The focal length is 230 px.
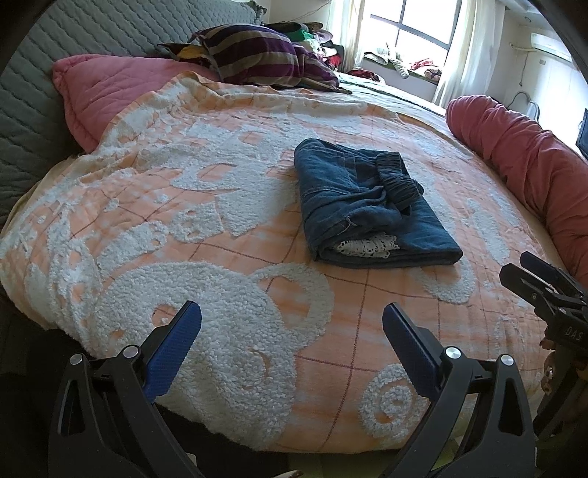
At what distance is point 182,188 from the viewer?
0.871 ft

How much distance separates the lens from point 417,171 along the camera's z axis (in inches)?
15.54

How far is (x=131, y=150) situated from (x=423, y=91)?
314.8 centimetres

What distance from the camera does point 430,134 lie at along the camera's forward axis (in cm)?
59.0

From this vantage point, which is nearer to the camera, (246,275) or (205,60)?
(246,275)

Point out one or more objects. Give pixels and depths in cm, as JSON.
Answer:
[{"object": "bedspread", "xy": [183, 228], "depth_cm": 21.7}]

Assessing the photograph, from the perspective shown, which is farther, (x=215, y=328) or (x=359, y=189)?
(x=359, y=189)

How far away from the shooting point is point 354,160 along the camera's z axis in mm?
271

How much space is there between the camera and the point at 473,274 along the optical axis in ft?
0.710

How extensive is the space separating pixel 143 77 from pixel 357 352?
68.8 centimetres

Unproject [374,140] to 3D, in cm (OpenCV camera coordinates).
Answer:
(18.7, -23.0, 45.0)

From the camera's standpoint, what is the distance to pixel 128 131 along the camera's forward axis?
322mm

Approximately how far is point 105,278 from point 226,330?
0.424 feet

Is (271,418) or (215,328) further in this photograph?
(215,328)

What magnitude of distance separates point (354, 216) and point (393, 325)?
104mm

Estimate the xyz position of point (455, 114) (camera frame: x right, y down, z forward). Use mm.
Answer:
(676, -528, 631)

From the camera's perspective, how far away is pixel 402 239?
207 mm

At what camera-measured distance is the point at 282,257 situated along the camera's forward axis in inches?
8.25
